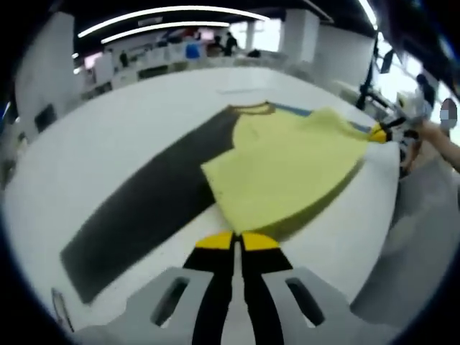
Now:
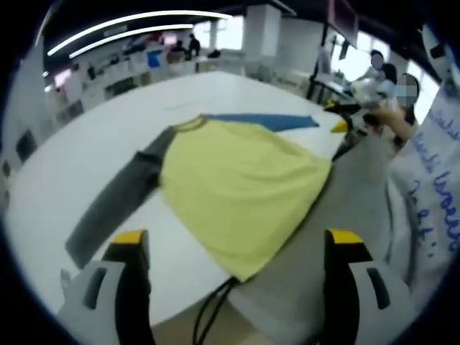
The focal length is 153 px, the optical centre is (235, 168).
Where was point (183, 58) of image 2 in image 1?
[223, 53]
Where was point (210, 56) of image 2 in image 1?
[249, 54]
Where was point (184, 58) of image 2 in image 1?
[223, 53]
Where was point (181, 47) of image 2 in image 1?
[219, 43]
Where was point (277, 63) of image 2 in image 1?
[315, 70]
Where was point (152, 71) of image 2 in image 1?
[189, 61]
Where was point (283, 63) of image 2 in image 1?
[321, 71]
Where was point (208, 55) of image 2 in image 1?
[248, 54]
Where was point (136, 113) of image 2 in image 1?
[179, 90]
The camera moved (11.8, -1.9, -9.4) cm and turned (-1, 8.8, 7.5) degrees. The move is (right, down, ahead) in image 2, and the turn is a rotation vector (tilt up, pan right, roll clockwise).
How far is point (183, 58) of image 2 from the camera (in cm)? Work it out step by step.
In image 1: (223, 53)
Lens distortion: too large to triangulate
Estimated depth ≈ 203.6 cm
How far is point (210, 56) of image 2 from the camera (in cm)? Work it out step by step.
In image 1: (249, 54)
Lens distortion: too large to triangulate
Estimated depth ≈ 237.7 cm
